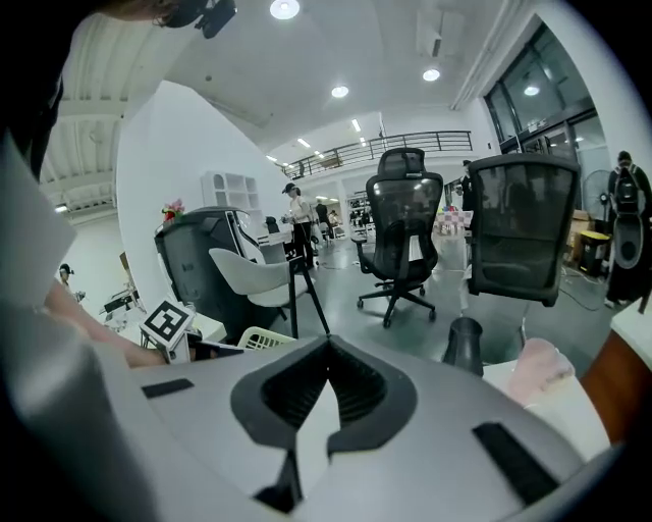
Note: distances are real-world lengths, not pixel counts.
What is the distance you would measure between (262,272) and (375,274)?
74.5 centimetres

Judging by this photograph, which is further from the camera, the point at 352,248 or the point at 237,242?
the point at 352,248

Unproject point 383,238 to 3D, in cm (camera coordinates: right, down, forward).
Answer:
(34.9, -14.9, 95.4)

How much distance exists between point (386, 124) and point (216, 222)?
6.430m

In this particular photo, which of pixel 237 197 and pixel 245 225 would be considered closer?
pixel 245 225

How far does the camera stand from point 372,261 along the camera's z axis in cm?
109.3

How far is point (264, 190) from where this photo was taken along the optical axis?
3021mm

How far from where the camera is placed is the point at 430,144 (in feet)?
13.043

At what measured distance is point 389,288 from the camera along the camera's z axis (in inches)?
56.33

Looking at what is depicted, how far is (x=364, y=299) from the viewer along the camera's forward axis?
1520 mm

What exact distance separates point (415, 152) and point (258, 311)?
61.64 inches

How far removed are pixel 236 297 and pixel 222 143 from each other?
111.65 inches

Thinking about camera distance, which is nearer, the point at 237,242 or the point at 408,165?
the point at 408,165

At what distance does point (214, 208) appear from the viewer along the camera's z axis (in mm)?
915

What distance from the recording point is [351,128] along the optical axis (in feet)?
15.526

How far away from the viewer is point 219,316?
0.916 m

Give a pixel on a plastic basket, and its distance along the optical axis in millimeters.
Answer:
(266, 338), 249 millimeters

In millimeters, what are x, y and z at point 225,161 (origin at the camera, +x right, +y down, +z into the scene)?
(-1814, -1744, 2114)
